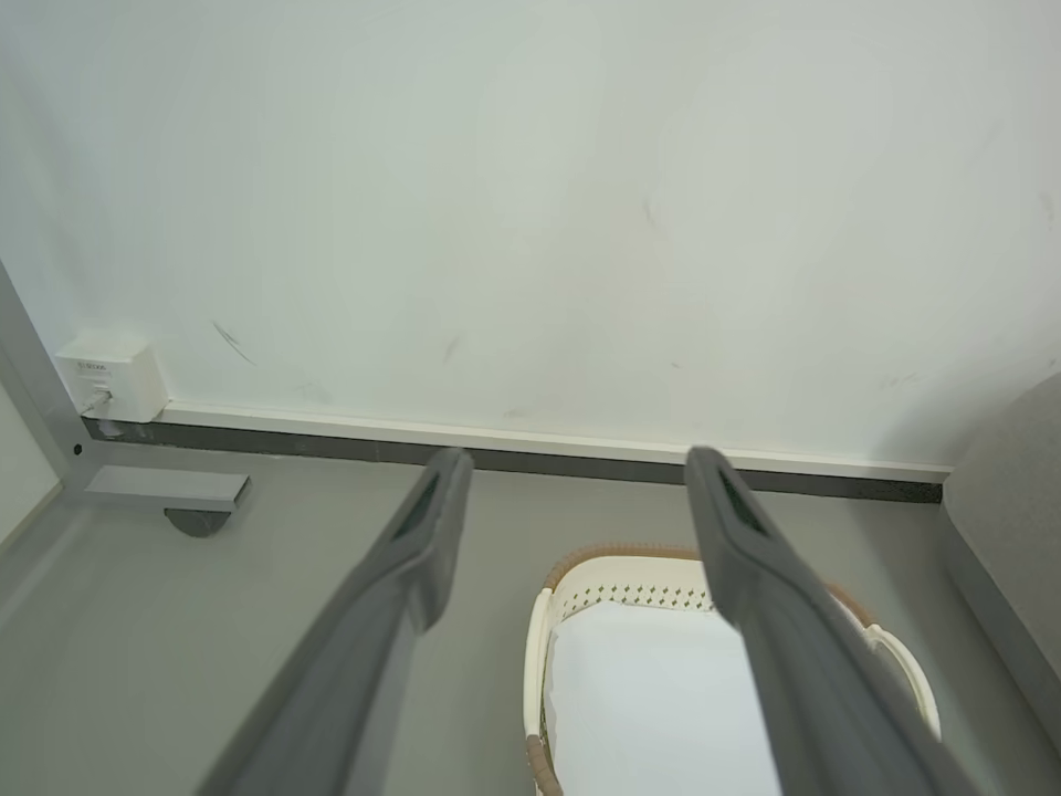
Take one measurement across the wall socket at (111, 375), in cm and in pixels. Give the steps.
True span ≈ 11.7 cm
Edge pixels: (93, 331), (131, 421)
Span in pixels = √((131 - 93)² + (421 - 331)²) = 98 px
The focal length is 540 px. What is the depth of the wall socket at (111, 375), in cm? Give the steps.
Depth = focal length × true span / span in pixels = 540 × 11.7 / 98 = 64.5 cm
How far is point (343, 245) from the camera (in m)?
0.580
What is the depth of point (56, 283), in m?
0.599
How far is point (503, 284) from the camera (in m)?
0.608
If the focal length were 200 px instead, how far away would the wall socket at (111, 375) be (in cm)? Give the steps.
Depth = focal length × true span / span in pixels = 200 × 11.7 / 98 = 23.9 cm
